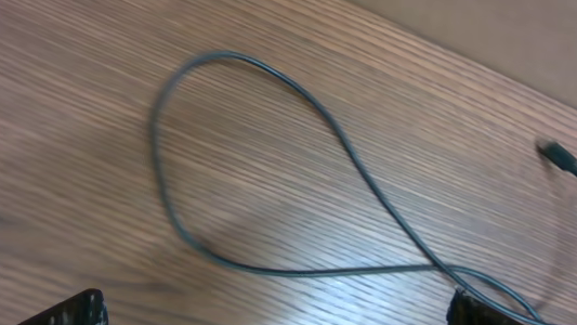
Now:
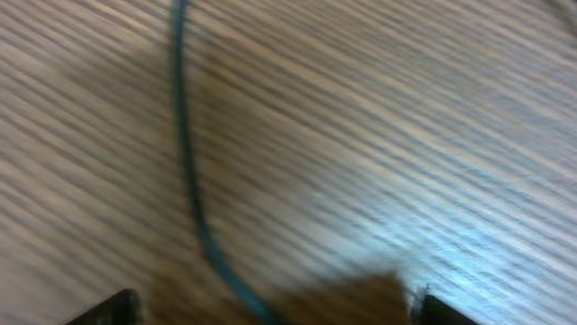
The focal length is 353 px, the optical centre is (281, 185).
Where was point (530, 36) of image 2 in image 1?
[304, 121]
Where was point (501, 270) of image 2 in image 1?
[302, 219]
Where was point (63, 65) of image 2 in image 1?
[92, 152]
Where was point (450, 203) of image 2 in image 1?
[278, 194]
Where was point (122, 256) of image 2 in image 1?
[133, 236]
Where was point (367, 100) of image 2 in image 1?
[238, 154]
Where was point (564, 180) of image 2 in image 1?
[323, 179]
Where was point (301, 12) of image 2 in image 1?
[204, 118]
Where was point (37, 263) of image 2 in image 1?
[90, 246]
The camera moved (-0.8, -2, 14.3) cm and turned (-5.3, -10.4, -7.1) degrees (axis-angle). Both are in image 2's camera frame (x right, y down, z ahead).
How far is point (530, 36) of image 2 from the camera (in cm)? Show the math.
Same point in image 1: (304, 121)
Lens distortion: small
With the camera's turn undone = (304, 121) rotated by (5.3, 10.4, 7.1) degrees = (381, 92)
Parallax in x = 381 − 530 = -149 px
Pixels from centre = 381 − 281 = 100 px
Depth = (focal length × move right − pixels from centre × move ahead) ÷ parallax = (353 × (-0.8) − 100 × 14.3) ÷ (-149) = (-282.4 − 1430) ÷ (-149) = -1712.4 ÷ (-149) = 11.5 cm
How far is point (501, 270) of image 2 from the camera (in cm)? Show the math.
Same point in image 1: (302, 219)
Lens distortion: small
With the camera's turn undone = (302, 219) rotated by (5.3, 10.4, 7.1) degrees = (365, 193)
Parallax in x = 365 − 501 = -136 px
Pixels from centre = 365 − 281 = 84 px
Depth = (focal length × move right − pixels from centre × move ahead) ÷ parallax = (353 × (-0.8) − 84 × 14.3) ÷ (-136) = (-282.4 − 1201.2) ÷ (-136) = -1483.6 ÷ (-136) = 10.9 cm
